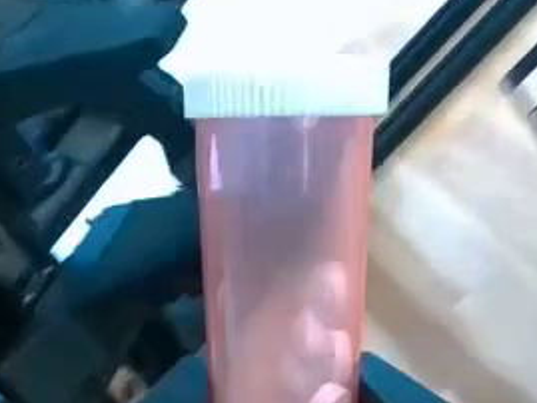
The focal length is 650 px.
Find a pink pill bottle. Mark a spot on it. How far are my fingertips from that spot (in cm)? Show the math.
Where the fingertips would meet: at (282, 379), depth ≈ 10.9 cm
Pink pill bottle: at (284, 116), depth ≈ 8.2 cm
Ahead = object depth - fingertip depth = 8.2 - 10.9 = -2.7 cm
Right of the fingertips ≈ -0.2 cm
Down from the fingertips ≈ -3.8 cm
Distance = √(ahead² + right² + down²) = √((-2.7)² + (-0.2)² + (-3.8)²) = 4.7 cm
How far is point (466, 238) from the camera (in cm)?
52.3
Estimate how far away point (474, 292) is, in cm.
49.9
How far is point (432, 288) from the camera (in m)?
0.525
